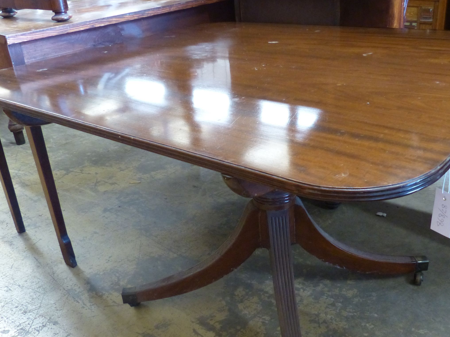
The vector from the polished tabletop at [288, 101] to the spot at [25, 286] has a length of 1.34 meters.
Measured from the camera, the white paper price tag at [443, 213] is 1.64 meters away.
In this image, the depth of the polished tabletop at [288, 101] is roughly 1.43 meters.
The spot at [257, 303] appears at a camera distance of 2.14 meters.
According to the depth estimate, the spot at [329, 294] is 2.17 meters from the camera.
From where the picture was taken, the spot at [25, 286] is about 2.31 meters away.
